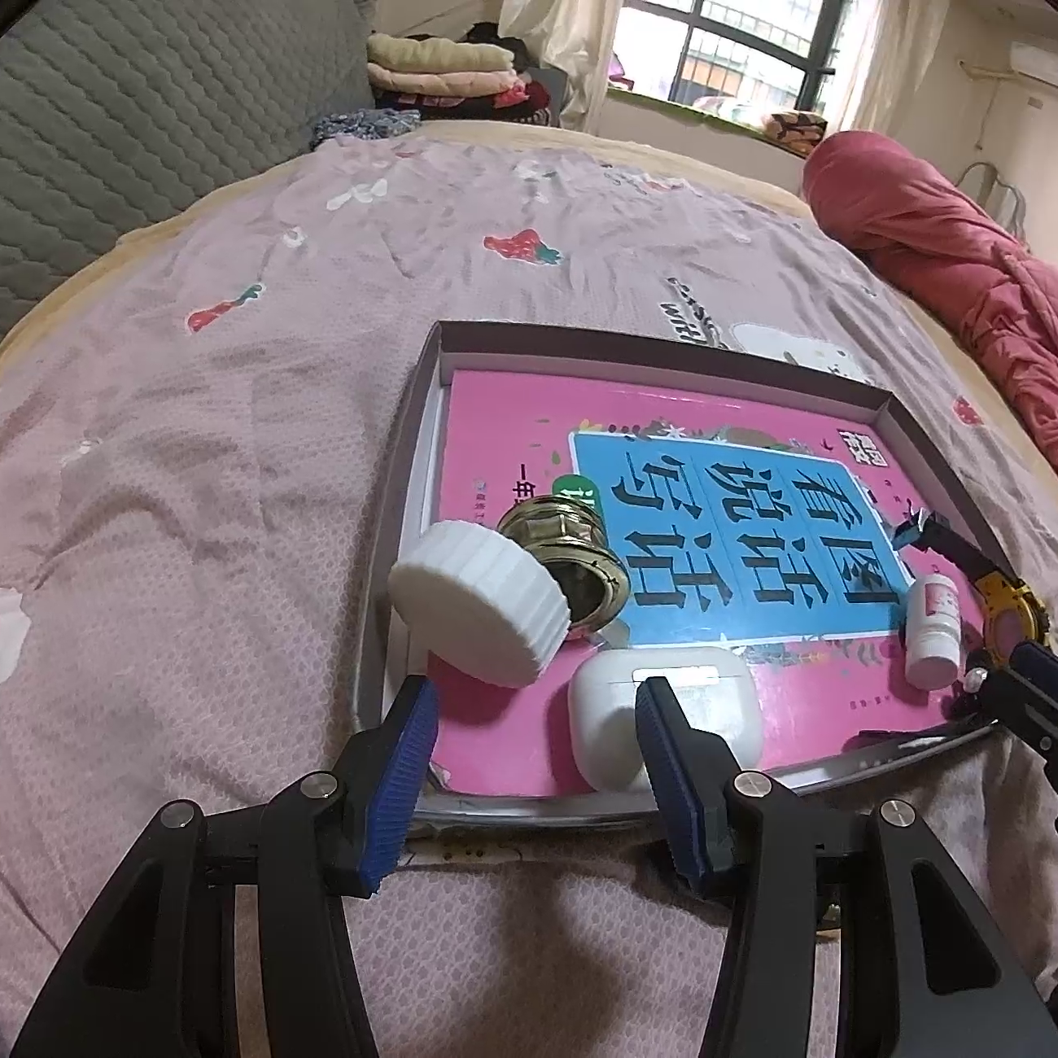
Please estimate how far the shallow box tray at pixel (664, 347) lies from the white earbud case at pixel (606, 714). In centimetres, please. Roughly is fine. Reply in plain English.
Straight-line distance, the shallow box tray at pixel (664, 347) to the white earbud case at pixel (606, 714): 21cm.
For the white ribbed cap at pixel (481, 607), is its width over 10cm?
No.
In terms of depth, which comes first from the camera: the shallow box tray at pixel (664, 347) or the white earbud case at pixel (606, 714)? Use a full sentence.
Comparing the shallow box tray at pixel (664, 347) with the white earbud case at pixel (606, 714), the nearer to the camera is the white earbud case.
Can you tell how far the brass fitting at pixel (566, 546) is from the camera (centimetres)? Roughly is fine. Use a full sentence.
Measured from the camera, the brass fitting at pixel (566, 546) is 14cm away.
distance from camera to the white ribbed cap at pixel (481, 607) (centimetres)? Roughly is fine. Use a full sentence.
The distance between the lens and the white ribbed cap at pixel (481, 607) is 12cm.
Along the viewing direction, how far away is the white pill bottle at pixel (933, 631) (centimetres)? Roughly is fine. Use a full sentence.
The white pill bottle at pixel (933, 631) appears at a camera distance of 16cm.
